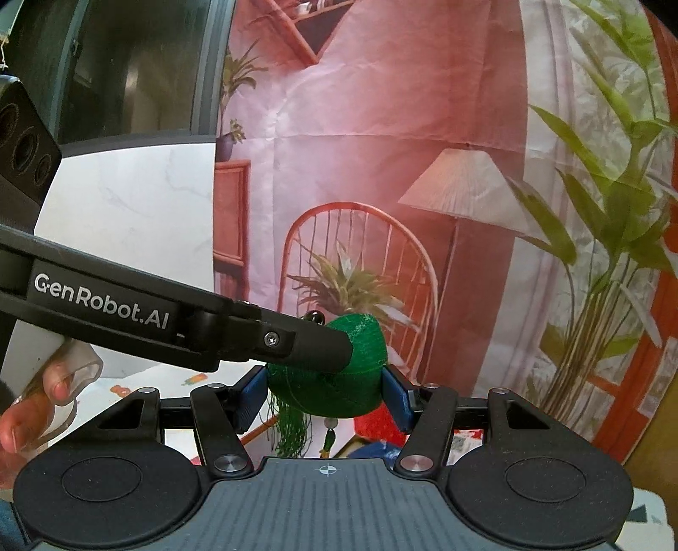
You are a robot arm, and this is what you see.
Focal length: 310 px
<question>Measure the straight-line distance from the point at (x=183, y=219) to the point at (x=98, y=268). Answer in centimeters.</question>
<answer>Roughly 118.8 cm.</answer>
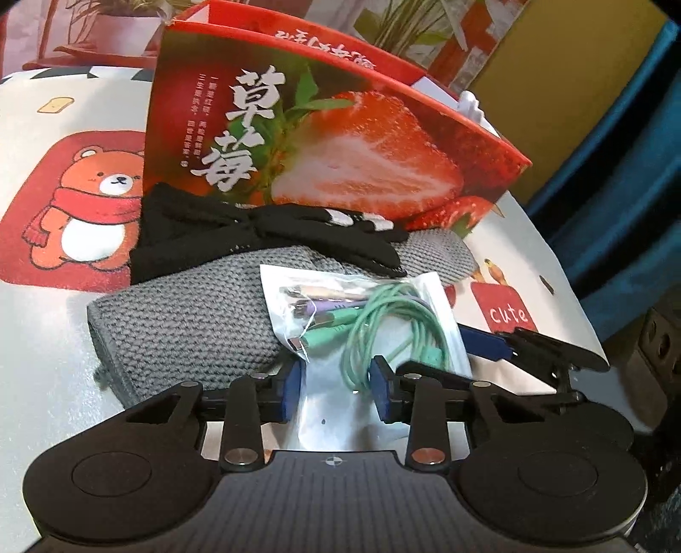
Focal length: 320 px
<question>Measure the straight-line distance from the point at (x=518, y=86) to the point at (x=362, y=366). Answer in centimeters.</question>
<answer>Roughly 71.4 cm.</answer>
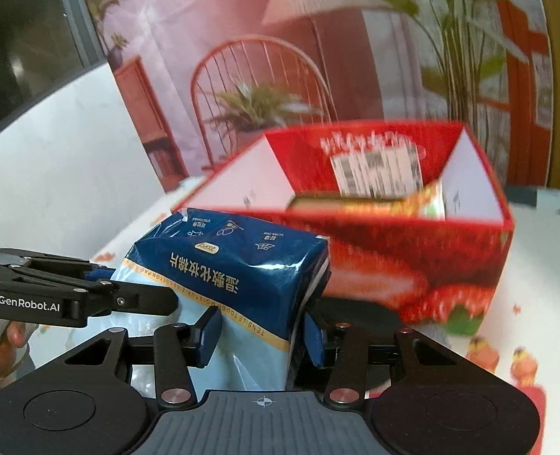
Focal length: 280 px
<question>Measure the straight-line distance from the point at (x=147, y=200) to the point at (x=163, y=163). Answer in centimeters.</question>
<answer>Roughly 33.7 cm.</answer>
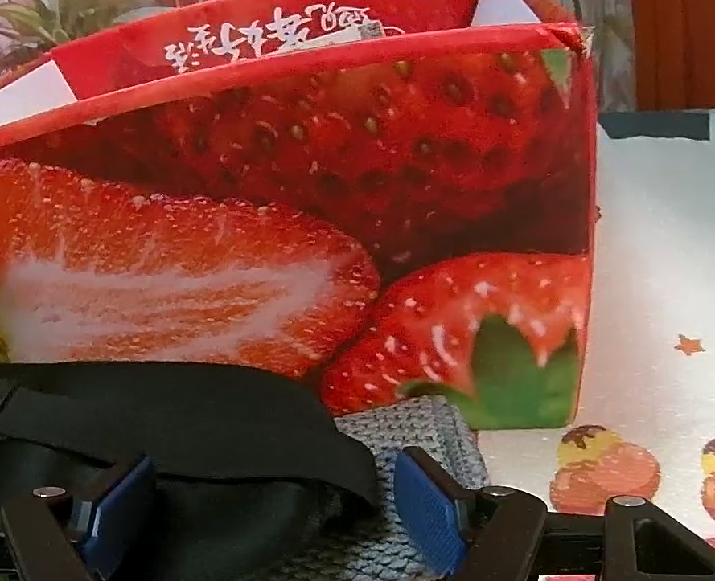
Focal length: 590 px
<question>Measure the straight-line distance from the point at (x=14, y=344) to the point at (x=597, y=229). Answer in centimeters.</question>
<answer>Roughly 27.4 cm.</answer>
